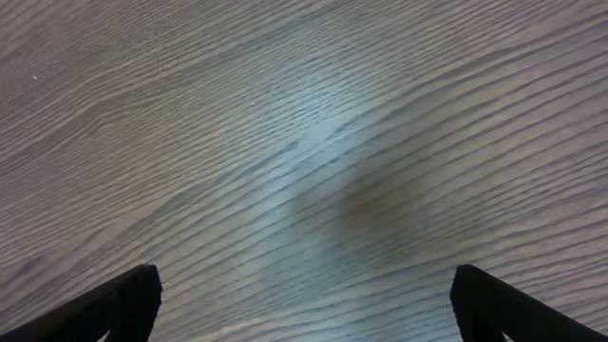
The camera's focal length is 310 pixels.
Prompt: Estimate how far from the lens point (x=481, y=52) is. Measure in cm.
Response: 22.7 cm, roughly.

Prompt: How far is point (x=62, y=62) away from point (x=515, y=174) in cm?
Response: I get 38.9 cm.

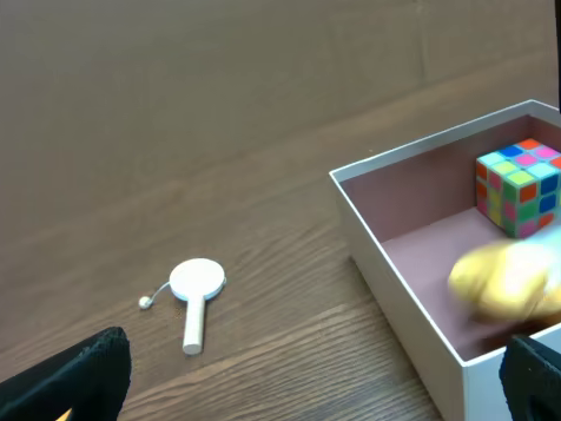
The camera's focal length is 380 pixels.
Prompt: Estimate how far from the lens point (x=317, y=74) is. Measure in cm.
Response: 57.2 cm, roughly.

Prompt: How far is point (x=48, y=124) away from point (x=317, y=74) in cm?
Response: I get 37.5 cm.

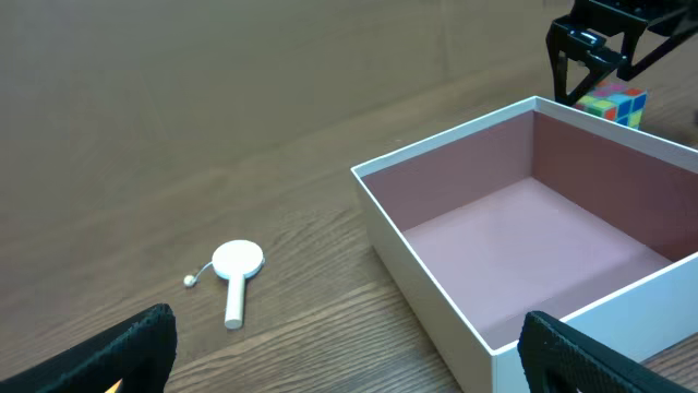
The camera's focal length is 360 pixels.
Prompt: Estimate how far from the lens point (x=157, y=354) is. Measure in cm.
Response: 8.6 cm, roughly.

Prompt: How far is point (x=426, y=25) away from point (x=634, y=259) in cm?
Response: I get 45.7 cm.

